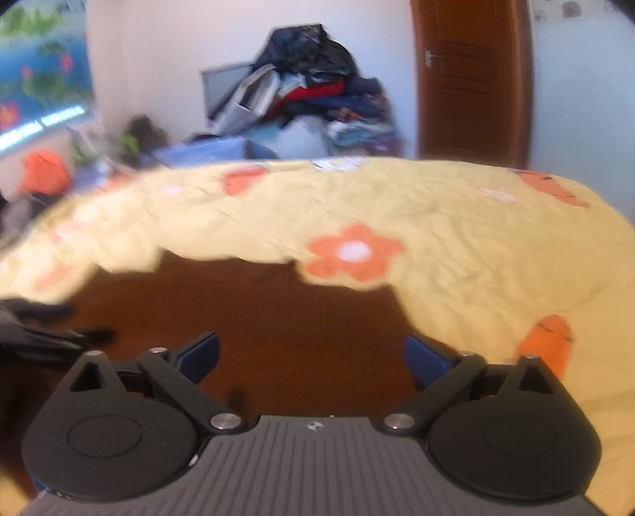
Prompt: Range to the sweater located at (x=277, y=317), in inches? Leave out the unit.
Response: 9

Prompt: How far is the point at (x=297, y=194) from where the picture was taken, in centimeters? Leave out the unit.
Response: 44

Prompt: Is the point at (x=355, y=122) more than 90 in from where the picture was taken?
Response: no

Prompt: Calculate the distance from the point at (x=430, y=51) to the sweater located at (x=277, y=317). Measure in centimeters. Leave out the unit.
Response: 240

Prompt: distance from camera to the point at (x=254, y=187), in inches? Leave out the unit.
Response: 20

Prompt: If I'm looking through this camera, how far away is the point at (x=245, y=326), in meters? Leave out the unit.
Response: 0.22

